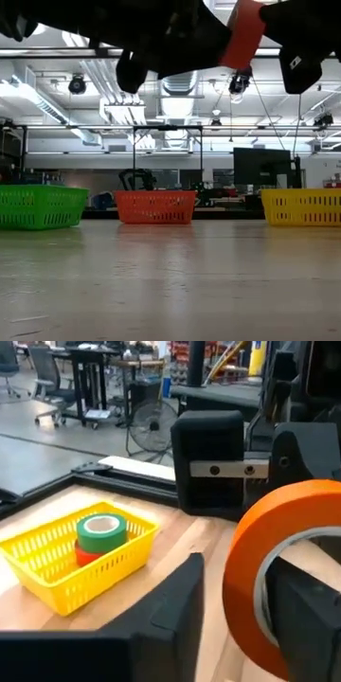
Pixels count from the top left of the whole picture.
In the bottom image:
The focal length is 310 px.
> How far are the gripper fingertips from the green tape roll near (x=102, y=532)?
30.4 centimetres.
